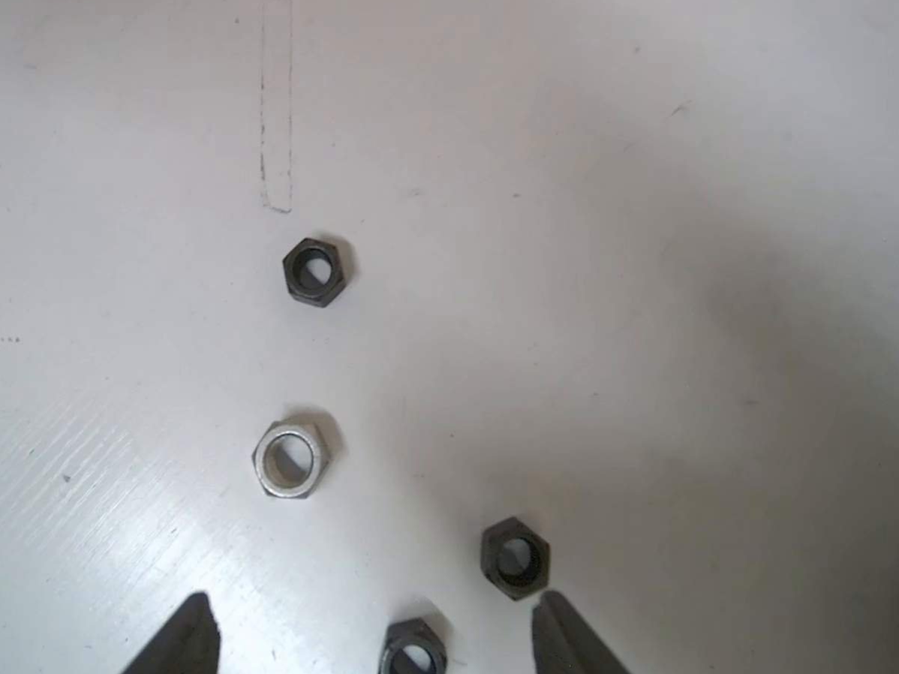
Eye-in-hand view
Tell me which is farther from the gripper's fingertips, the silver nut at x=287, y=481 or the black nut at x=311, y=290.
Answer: The black nut.
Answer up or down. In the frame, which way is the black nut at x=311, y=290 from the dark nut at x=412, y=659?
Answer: Up.
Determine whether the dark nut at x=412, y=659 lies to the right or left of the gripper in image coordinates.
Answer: Right.
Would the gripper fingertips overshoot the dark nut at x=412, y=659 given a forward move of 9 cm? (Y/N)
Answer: Y.
